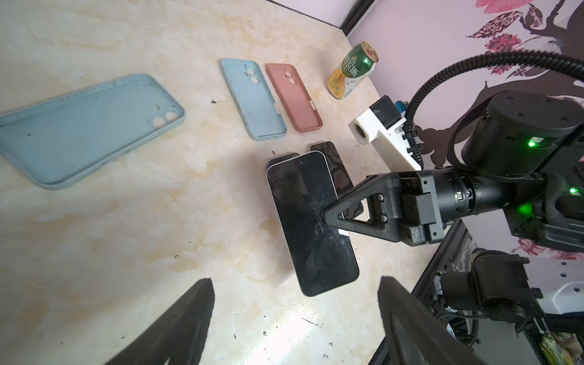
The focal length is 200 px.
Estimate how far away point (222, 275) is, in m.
0.227
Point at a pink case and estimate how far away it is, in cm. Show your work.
Location: (299, 105)
Opposite edges: (278, 63), (311, 131)
Apparent span = sqrt((311 - 278)^2 + (131 - 63)^2) = 76 px
True span ≈ 15.5 cm
Distance = focal length * true span / apparent span = 200 * 15.5 / 76 = 40.8 cm
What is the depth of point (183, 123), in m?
0.271
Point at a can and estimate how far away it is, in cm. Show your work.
Location: (356, 67)
Opposite edges: (342, 61), (362, 80)
Apparent span = sqrt((362 - 342)^2 + (80 - 61)^2) = 28 px
True span ≈ 6.0 cm
Distance = focal length * true span / apparent span = 200 * 6.0 / 28 = 42.9 cm
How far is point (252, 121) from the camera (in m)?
0.335
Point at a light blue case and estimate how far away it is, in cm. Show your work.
Location: (242, 71)
Opposite edges: (235, 59), (271, 138)
Apparent span = sqrt((271 - 235)^2 + (138 - 59)^2) = 87 px
True span ≈ 15.4 cm
Distance = focal length * true span / apparent span = 200 * 15.4 / 87 = 35.4 cm
